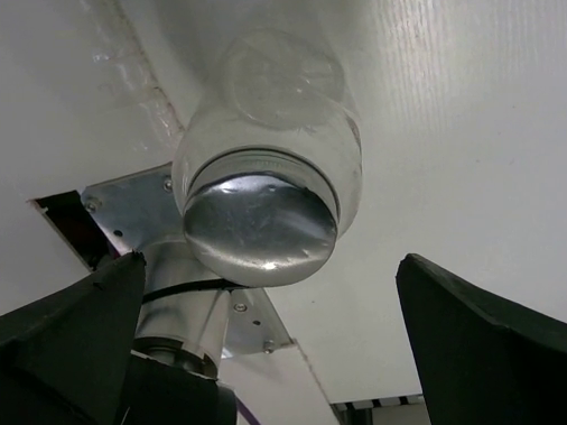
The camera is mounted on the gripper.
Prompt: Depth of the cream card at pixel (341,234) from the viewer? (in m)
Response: not found

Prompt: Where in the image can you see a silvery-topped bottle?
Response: (265,204)

